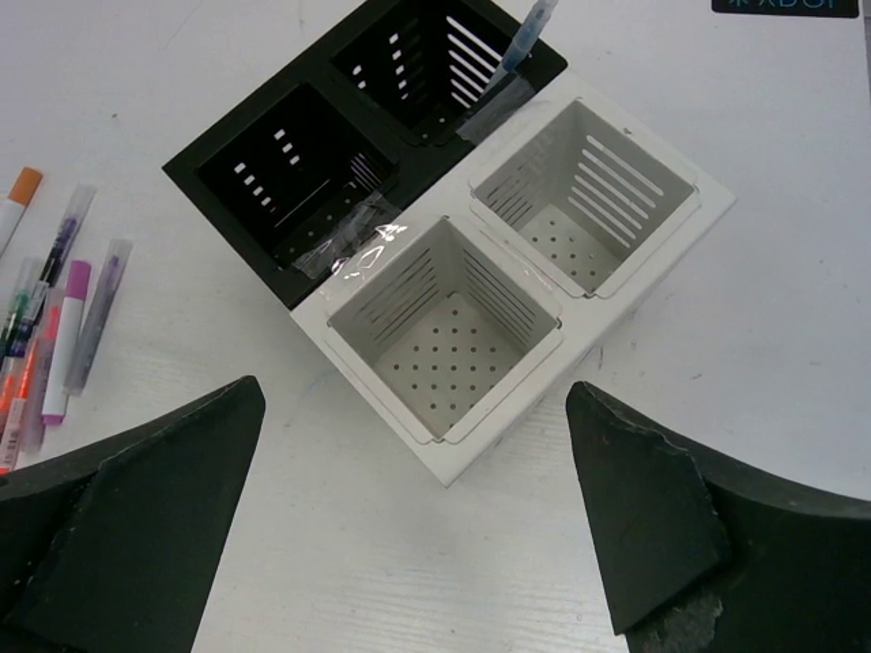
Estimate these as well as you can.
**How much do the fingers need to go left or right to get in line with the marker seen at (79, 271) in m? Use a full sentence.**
The TCP must translate sideways to align with the marker seen at (79, 271), by 0.263 meters left.

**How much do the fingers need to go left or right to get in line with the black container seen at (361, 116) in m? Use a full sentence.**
The TCP must translate sideways to align with the black container seen at (361, 116), by 0.032 meters left.

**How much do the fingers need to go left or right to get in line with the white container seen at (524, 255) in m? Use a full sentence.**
The TCP must translate sideways to align with the white container seen at (524, 255), by 0.046 meters right.

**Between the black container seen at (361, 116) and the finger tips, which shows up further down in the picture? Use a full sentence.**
The finger tips are further down in the picture.

